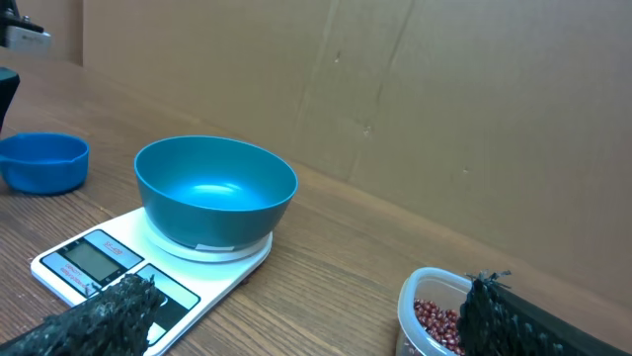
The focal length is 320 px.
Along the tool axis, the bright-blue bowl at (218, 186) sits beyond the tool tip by 298 millimetres.
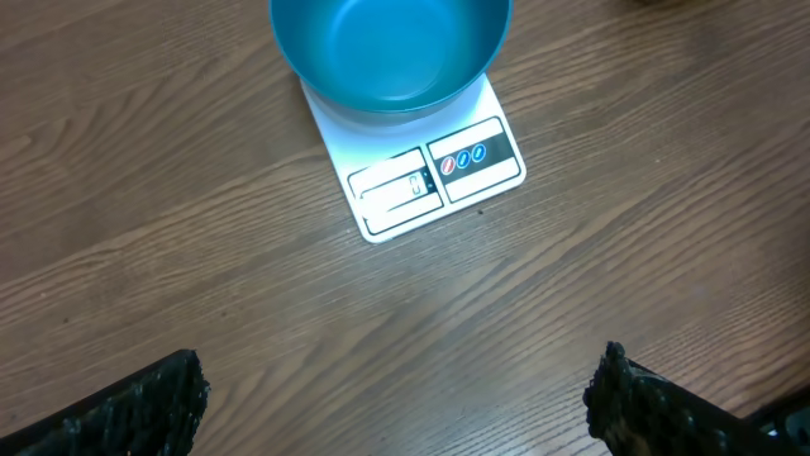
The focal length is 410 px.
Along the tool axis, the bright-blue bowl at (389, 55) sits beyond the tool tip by 301 millimetres.
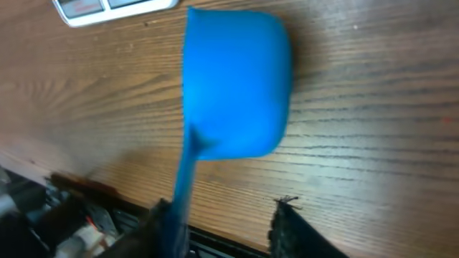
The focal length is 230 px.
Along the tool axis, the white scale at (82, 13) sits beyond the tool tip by 178 millimetres.
